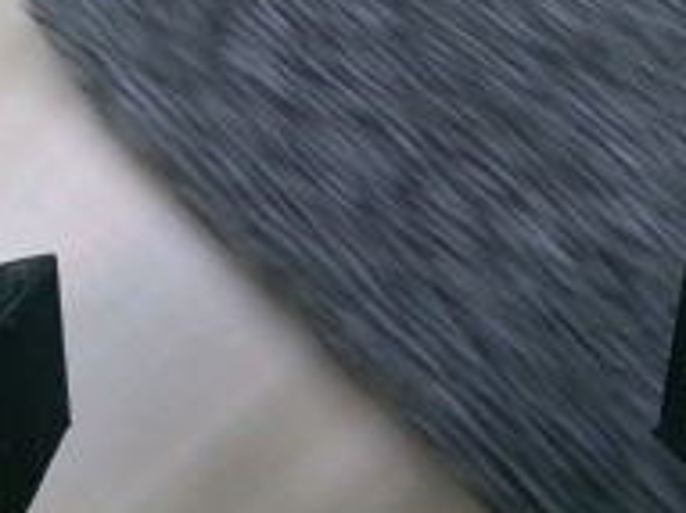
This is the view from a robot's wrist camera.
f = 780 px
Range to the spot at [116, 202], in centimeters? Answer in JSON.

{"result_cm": 14.7}

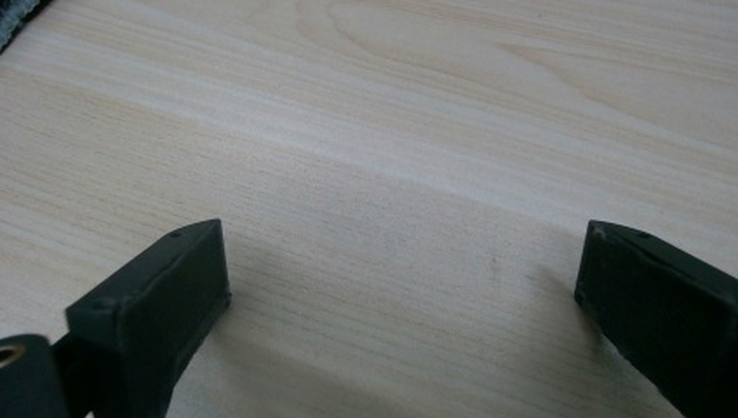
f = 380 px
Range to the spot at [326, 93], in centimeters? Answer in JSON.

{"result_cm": 13.3}

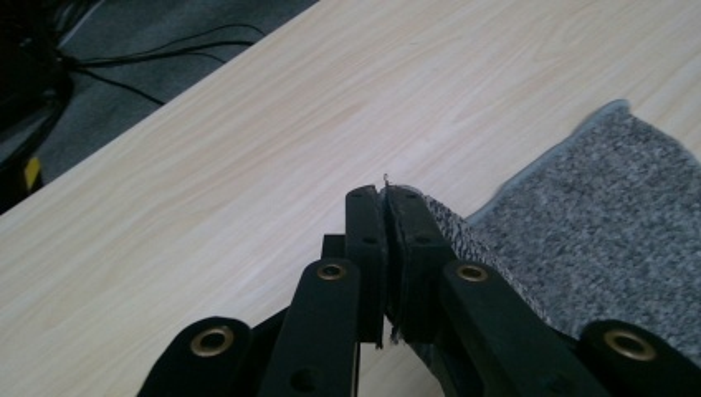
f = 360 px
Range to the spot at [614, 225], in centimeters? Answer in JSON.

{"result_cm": 19.2}

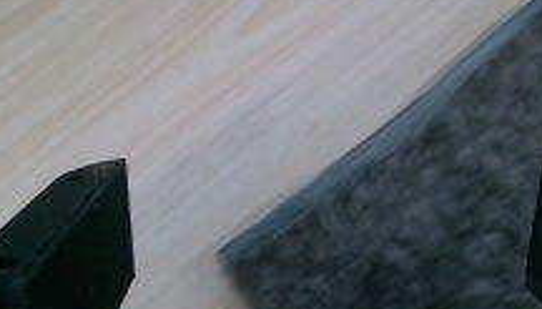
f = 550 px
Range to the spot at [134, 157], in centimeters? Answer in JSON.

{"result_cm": 16.9}

